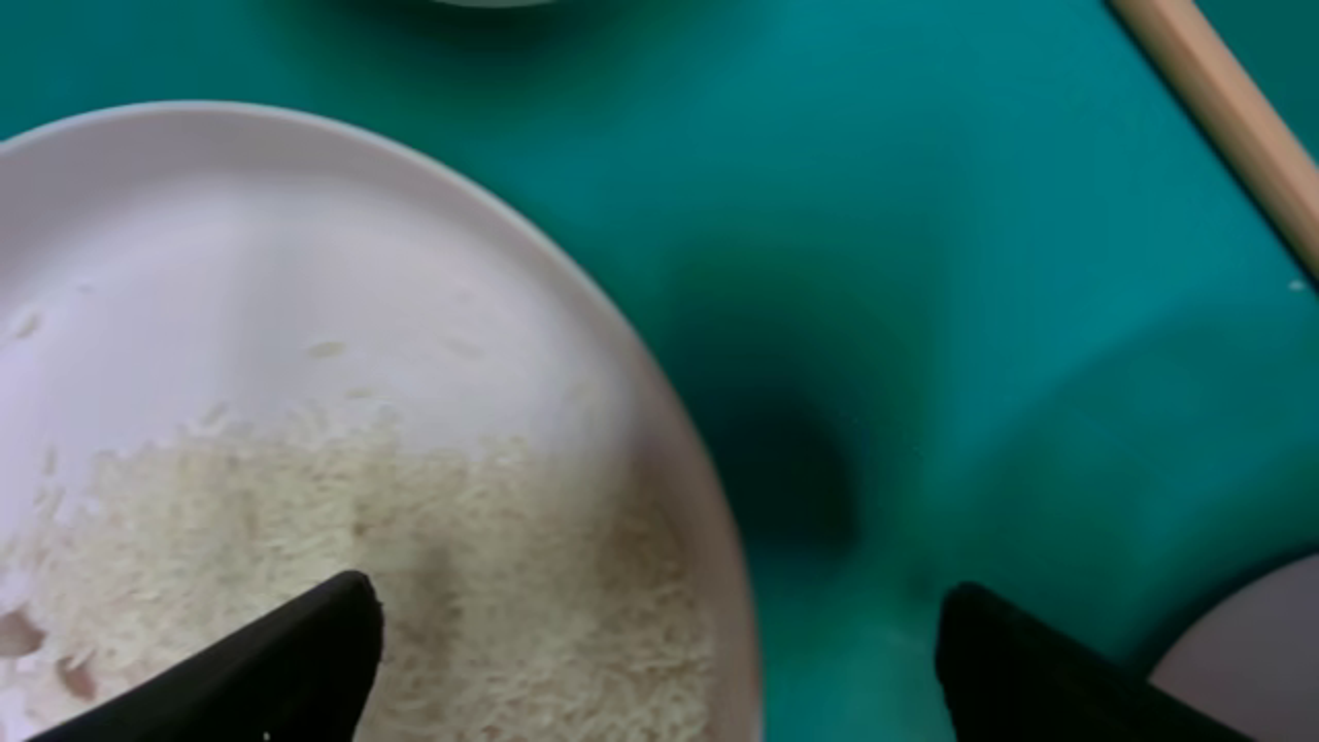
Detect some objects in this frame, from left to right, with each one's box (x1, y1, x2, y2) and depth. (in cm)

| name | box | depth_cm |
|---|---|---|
| white plate | [0, 103, 760, 742] | 12.7 |
| white rice | [0, 423, 713, 742] | 12.3 |
| wooden stick | [1111, 0, 1319, 278] | 10.4 |
| white plate | [1150, 556, 1319, 742] | 9.8 |

